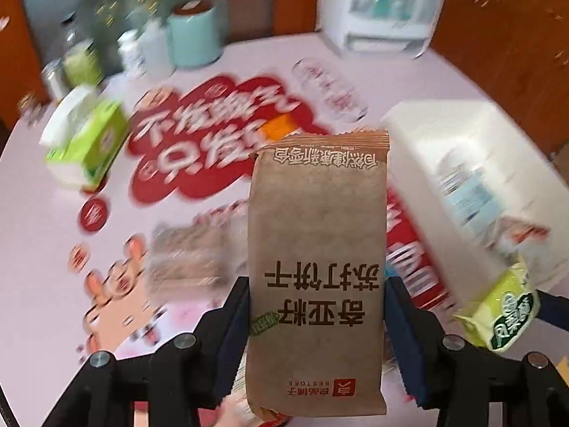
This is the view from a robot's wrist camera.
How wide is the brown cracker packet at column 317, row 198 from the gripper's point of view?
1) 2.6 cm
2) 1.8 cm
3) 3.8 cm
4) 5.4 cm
4) 5.4 cm
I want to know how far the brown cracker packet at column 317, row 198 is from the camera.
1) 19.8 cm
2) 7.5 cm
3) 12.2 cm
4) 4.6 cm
3) 12.2 cm
